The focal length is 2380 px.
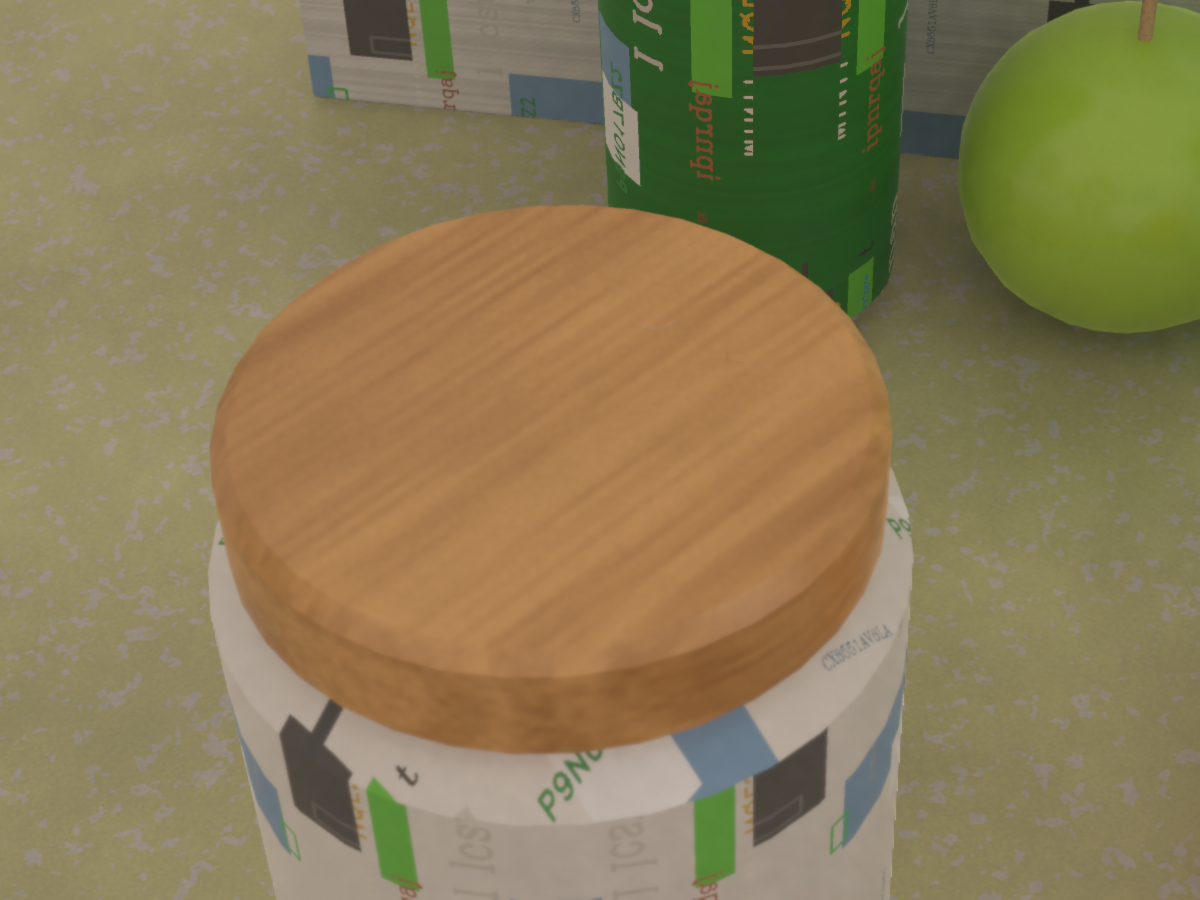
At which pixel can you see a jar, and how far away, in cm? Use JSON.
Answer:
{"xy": [564, 572], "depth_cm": 22.3}

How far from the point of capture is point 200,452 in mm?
421

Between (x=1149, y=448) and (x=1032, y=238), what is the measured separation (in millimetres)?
42

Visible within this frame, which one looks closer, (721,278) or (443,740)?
(443,740)

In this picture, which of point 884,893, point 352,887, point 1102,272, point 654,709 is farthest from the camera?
point 1102,272

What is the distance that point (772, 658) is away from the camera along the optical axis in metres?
0.225

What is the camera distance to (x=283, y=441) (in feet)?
0.778

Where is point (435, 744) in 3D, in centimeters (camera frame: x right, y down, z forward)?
(-1.6, 2.8, 22.8)

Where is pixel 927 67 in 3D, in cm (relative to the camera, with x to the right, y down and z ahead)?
(6.3, -7.4, 45.9)

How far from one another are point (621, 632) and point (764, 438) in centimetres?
2.9

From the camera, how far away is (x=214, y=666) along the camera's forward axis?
1.263 ft

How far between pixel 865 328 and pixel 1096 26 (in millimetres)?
68

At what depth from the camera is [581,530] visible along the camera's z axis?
22.6cm

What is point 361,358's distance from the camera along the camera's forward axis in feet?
0.806

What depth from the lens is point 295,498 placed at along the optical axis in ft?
0.759

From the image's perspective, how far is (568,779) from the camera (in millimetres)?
226

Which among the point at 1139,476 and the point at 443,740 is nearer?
the point at 443,740

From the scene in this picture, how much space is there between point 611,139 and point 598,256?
0.167 meters
